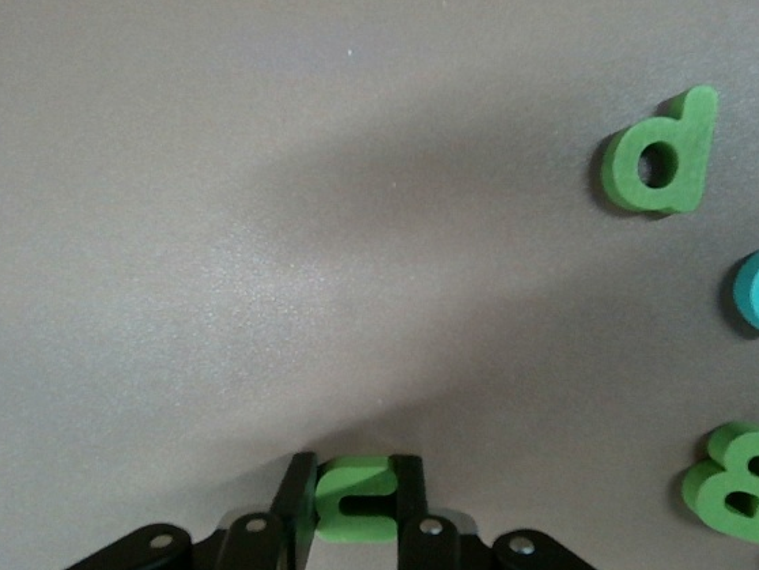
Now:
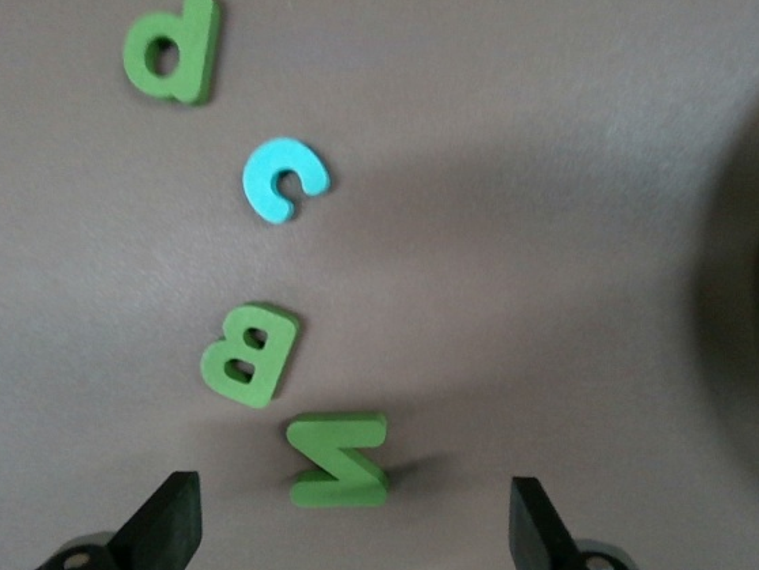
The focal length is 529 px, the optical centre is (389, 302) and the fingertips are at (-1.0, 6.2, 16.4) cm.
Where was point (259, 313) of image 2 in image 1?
out of view
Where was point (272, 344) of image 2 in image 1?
out of view
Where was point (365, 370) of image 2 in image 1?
out of view
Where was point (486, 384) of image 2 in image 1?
out of view
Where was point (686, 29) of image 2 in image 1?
out of view
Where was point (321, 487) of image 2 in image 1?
out of view
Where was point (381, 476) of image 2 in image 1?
out of view
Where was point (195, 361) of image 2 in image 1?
[670, 491]
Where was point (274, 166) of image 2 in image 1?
out of view
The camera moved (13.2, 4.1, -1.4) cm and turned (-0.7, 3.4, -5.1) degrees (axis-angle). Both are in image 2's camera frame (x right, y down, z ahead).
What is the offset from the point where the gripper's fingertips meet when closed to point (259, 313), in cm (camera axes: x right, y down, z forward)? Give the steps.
Same point in image 1: out of view, so can't triangulate
Depth ≈ 16.4 cm
Right of the camera = (x - centre x) × depth / focal length = (259 - 389) × 16.4 / 529 = -4.0 cm
Down from the camera = (y - centre y) × depth / focal length = (313 - 302) × 16.4 / 529 = 0.3 cm
From the fingertips = (right, down, depth) - fingertips = (-4.0, 0.3, 16.4) - (-1.0, 6.2, 16.4) = (-3.0, -5.9, 0.0) cm
Is that point where the fingertips would close? no
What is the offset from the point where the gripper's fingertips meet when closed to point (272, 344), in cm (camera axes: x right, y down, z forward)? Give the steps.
Same point in image 1: out of view, so can't triangulate
Depth ≈ 16.5 cm
Right of the camera = (x - centre x) × depth / focal length = (272 - 389) × 16.5 / 529 = -3.6 cm
Down from the camera = (y - centre y) × depth / focal length = (344 - 302) × 16.5 / 529 = 1.3 cm
From the fingertips = (right, down, depth) - fingertips = (-3.6, 1.3, 16.5) - (-1.0, 6.2, 16.4) = (-2.6, -4.9, 0.1) cm
Is that point where the fingertips would close? no
